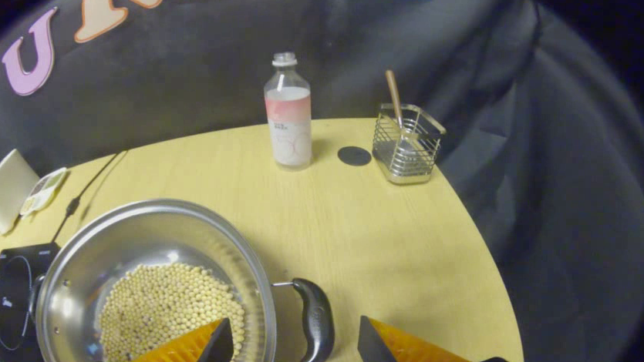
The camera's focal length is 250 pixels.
Q1. Give me the range from the camera to the spot at [179, 131]. In cm, please. Just the number.
A1. 46

Q2. How far back from the lens is the spot at [147, 156], in cm? Just the number.
A2. 42

Q3. What's the z-distance of the small black disc near [352, 155] from the camera, in cm? Just the number.
A3. 41

